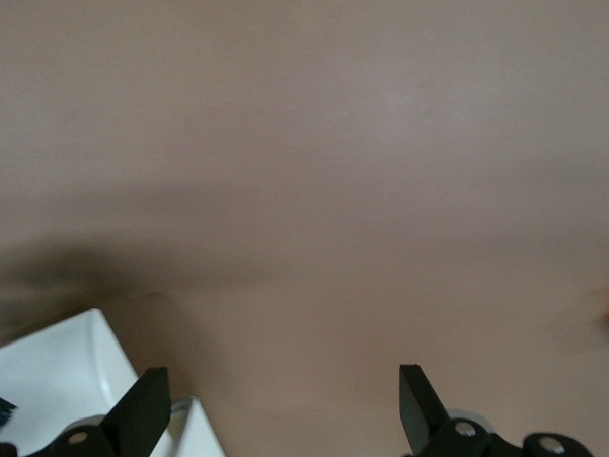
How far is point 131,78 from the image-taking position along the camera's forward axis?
0.437 metres

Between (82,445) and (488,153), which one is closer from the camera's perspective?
(82,445)

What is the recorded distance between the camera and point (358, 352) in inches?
20.76

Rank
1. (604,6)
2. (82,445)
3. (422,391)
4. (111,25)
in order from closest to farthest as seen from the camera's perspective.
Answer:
(82,445)
(422,391)
(111,25)
(604,6)

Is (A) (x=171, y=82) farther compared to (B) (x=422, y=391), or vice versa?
(A) (x=171, y=82)

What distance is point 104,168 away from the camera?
455 millimetres

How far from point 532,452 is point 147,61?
475 millimetres

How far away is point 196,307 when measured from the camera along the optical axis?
497 mm

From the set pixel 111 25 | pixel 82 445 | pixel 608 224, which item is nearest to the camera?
pixel 82 445

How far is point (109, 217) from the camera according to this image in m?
0.466

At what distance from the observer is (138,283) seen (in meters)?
0.485

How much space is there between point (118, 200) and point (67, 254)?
0.305 feet

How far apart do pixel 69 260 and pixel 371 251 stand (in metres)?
0.370

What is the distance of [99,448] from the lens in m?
0.100

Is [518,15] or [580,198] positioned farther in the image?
[580,198]

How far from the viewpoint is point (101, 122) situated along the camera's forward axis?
444mm

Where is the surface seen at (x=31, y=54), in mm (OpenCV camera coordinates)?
(-295, -189, 425)

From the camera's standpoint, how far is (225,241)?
1.584ft

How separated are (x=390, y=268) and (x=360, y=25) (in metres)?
0.292

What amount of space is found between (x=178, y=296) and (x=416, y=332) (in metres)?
0.316

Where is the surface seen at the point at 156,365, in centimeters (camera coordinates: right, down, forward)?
(-19.2, 17.8, 50.9)

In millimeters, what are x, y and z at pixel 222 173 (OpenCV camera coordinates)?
(-97, -65, 466)

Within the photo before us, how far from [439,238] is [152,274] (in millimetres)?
363
